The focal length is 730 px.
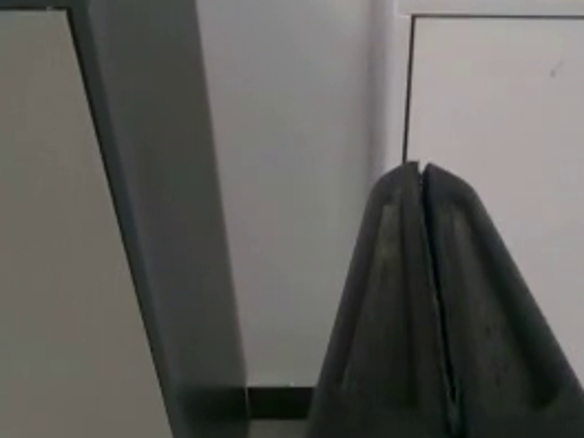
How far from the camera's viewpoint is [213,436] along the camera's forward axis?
0.572 metres

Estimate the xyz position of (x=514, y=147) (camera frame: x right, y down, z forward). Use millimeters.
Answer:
(100, -33, 317)

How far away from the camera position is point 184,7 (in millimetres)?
462

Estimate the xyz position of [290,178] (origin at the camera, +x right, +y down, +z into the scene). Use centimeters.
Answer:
(0.1, -3.3, 57.9)

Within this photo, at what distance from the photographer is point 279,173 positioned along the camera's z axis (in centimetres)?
57.9

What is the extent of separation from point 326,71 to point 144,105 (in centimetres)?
18.6

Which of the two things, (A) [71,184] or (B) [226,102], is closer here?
(A) [71,184]

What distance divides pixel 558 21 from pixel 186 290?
0.952 ft

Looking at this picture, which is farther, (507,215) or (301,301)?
(301,301)

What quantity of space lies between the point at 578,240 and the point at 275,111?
264mm

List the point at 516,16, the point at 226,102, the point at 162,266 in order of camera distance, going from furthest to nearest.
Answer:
the point at 226,102 > the point at 162,266 > the point at 516,16

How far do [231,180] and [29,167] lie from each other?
259 millimetres

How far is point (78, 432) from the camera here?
18.60 inches

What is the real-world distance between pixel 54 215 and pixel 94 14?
10.6cm

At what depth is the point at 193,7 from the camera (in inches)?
19.13

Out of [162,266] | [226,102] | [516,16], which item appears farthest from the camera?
[226,102]

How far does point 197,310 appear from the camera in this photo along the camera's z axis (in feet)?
1.668

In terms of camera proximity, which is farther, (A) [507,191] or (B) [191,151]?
(B) [191,151]

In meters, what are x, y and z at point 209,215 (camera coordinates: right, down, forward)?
(-0.059, -0.003, 0.541)

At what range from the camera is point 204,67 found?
0.527 metres

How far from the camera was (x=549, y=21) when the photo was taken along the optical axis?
27.9 cm

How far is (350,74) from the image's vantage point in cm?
52.0

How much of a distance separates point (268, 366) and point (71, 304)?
1.180 feet
